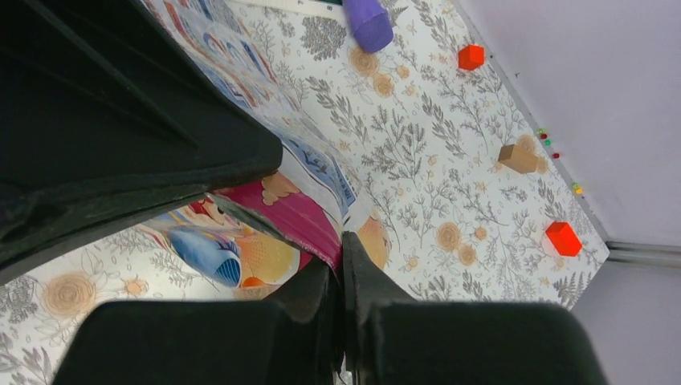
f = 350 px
Q: how far away is the spot at (x=560, y=256) from the camera in this shot
Answer in mm.
A: About 552 mm
Q: In terms of depth, which comes first from the camera: the spot at (x=189, y=218) or the spot at (x=364, y=115)?
A: The spot at (x=189, y=218)
Q: closest to cam between the spot at (x=22, y=113) and the spot at (x=291, y=56)?
A: The spot at (x=22, y=113)
Q: What's the z-distance of the spot at (x=35, y=303) from the camera in mm?
A: About 315 mm
Q: Report the depth value at the spot at (x=103, y=67). Answer in mm.
A: About 74 mm
Q: I'm wondering how far the spot at (x=35, y=303) is from the spot at (x=364, y=115). Answer in mm.
A: About 392 mm
